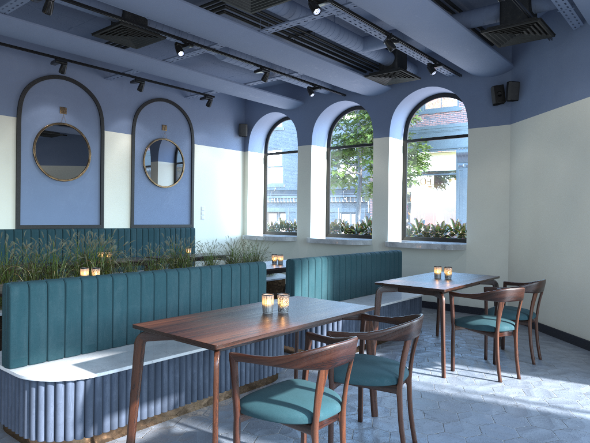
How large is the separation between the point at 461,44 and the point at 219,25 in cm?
278

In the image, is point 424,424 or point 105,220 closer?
point 424,424

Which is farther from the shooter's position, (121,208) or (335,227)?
(335,227)

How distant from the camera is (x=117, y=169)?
8189 millimetres

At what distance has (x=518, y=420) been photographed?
3479 mm

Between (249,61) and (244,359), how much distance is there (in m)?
5.41

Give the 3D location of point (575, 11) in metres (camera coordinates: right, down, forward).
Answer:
(2.86, -2.14, 5.21)

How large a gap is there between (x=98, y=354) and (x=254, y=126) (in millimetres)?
7425

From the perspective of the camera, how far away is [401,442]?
291 centimetres

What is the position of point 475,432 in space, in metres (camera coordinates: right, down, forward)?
(1.15, 1.35, 3.27)

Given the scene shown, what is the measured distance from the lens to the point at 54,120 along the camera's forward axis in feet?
24.3

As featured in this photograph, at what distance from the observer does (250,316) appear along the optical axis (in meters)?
3.09

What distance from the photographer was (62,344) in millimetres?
3215

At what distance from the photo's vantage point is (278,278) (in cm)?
743

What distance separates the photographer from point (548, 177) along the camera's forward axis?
20.2 ft

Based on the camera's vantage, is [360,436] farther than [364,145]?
No

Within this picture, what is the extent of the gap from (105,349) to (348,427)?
1.70m

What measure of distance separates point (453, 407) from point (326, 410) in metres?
1.69

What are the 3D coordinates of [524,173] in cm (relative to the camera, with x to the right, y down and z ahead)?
(300, -62, 670)

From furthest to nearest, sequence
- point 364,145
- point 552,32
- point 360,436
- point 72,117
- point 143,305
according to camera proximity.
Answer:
point 364,145 > point 72,117 > point 552,32 > point 143,305 > point 360,436

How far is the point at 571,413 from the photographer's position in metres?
3.61

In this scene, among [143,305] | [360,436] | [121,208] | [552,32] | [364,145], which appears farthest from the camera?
[364,145]

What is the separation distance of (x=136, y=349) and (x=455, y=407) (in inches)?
90.7
